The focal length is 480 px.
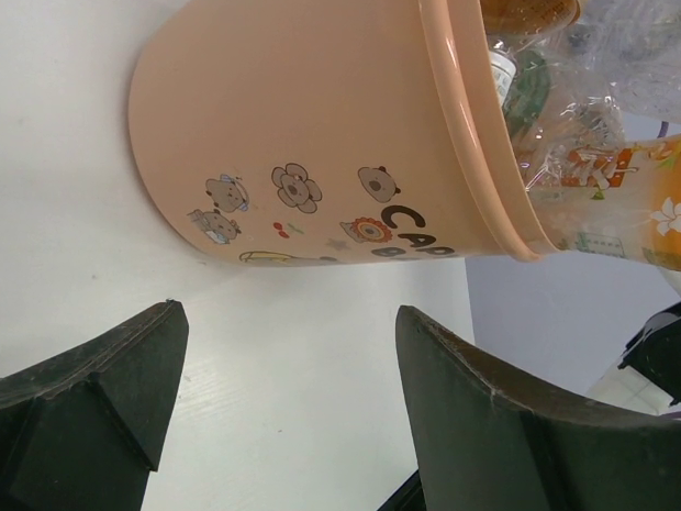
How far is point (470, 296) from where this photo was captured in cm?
92.2

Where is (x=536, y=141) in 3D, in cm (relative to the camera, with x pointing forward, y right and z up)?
(21.1, 8.4, 4.9)

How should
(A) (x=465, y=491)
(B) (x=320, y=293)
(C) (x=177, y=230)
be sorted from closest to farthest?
(A) (x=465, y=491), (C) (x=177, y=230), (B) (x=320, y=293)

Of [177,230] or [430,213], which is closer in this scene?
[430,213]

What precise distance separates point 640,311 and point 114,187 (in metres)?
0.817

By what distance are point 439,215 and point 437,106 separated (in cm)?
5.7

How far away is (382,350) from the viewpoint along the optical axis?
23.42 inches

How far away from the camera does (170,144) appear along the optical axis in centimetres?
28.6

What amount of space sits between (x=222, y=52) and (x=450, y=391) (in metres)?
0.221

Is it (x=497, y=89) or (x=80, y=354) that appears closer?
(x=80, y=354)

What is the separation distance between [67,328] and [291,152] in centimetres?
17.5

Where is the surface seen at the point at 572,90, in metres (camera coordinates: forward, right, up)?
(0.207, 0.097, 0.069)

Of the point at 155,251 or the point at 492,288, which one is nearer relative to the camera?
the point at 155,251

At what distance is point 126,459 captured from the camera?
99 mm

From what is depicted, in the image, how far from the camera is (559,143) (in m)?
0.213

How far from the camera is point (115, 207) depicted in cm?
31.0

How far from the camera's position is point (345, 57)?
0.668 feet

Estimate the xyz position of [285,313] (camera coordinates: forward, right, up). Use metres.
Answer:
(0.446, -0.053, -0.055)

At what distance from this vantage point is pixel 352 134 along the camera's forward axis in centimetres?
21.6

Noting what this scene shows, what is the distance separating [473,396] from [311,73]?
175mm

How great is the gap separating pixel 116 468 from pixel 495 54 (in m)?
0.189

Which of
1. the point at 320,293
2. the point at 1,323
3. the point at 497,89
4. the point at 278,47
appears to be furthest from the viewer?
the point at 320,293

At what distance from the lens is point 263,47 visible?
0.230 meters
